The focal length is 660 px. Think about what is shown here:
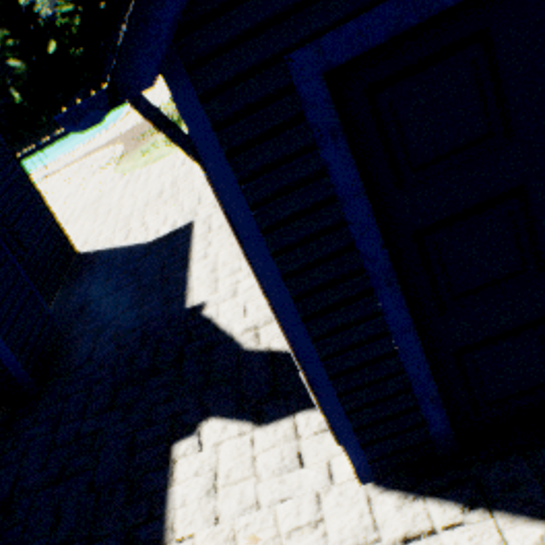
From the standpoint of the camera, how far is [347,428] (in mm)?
4779

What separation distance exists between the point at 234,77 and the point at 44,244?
10.6 meters

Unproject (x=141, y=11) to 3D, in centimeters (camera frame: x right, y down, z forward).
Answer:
(-61, -113, 318)

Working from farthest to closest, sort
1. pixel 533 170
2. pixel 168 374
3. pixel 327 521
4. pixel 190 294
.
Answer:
pixel 190 294, pixel 168 374, pixel 327 521, pixel 533 170

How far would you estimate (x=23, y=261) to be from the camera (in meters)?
12.2

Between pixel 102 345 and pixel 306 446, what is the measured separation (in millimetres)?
4874

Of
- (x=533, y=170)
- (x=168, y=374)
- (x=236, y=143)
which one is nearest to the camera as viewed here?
(x=236, y=143)

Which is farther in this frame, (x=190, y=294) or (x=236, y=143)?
(x=190, y=294)

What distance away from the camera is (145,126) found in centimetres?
2586

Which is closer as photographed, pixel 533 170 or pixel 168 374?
pixel 533 170

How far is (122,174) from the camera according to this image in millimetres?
20084

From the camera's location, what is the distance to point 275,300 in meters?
4.34

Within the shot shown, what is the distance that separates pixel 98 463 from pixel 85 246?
349 inches

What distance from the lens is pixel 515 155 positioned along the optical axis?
4.18m

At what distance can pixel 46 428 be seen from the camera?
26.4 ft

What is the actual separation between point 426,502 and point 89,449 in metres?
4.09

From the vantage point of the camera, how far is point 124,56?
3244mm

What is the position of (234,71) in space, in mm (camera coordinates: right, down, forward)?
(-229, -1035, 3820)

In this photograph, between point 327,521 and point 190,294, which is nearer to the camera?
point 327,521

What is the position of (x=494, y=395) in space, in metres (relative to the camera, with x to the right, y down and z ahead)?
(1.56, 0.91, 4.84)

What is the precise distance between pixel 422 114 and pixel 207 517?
348cm

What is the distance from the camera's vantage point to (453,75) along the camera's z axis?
157 inches

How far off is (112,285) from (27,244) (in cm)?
220
